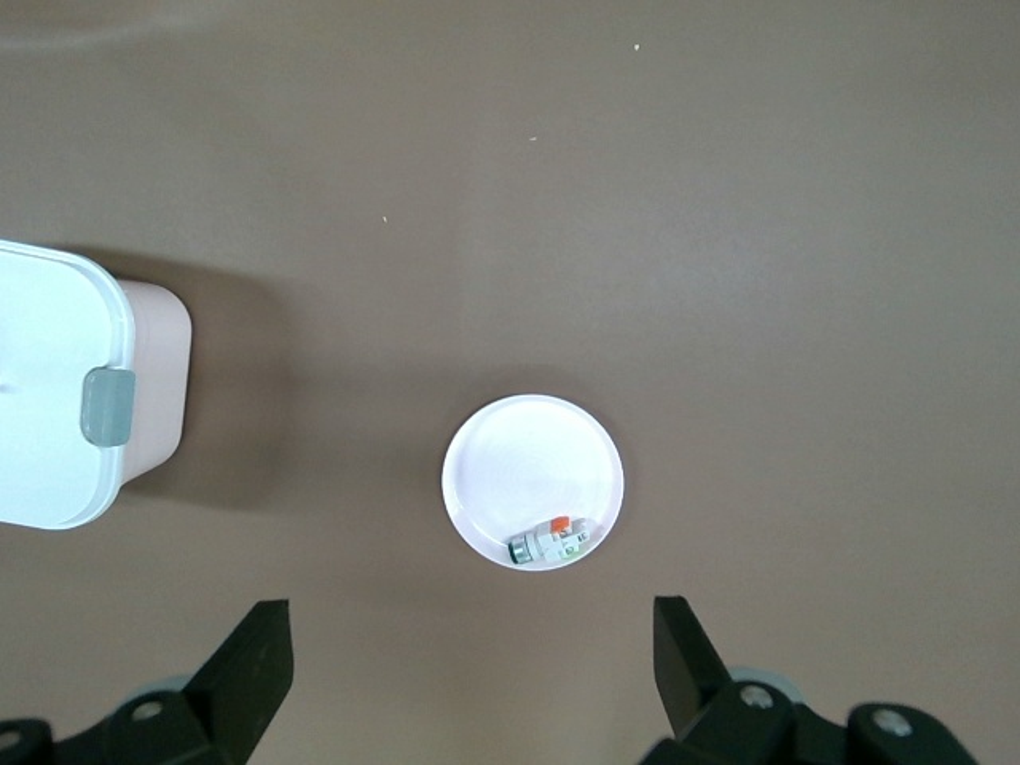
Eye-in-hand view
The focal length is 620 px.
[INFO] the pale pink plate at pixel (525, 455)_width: 187 mm
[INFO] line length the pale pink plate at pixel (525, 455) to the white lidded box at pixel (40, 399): 431 mm
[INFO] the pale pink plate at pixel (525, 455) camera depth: 641 mm
